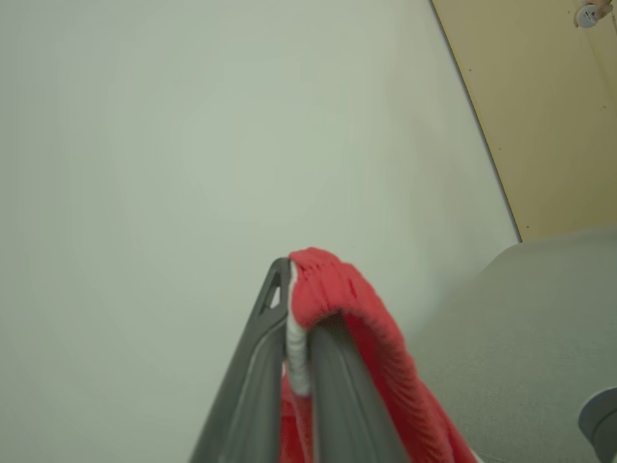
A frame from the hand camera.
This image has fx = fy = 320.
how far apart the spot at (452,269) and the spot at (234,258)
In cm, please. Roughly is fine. Taking depth into account, the spot at (452,269) and the spot at (234,258) are 81 cm apart.
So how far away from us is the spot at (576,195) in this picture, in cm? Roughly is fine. In this image, the depth of the spot at (576,195) is roughly 105 cm.
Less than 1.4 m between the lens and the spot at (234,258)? yep
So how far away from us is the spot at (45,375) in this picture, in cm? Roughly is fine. In this image, the depth of the spot at (45,375) is roughly 52 cm.
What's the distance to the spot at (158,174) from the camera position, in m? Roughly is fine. Seen from the camera, the spot at (158,174) lies at a depth of 0.70 m.
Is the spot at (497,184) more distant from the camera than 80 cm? yep
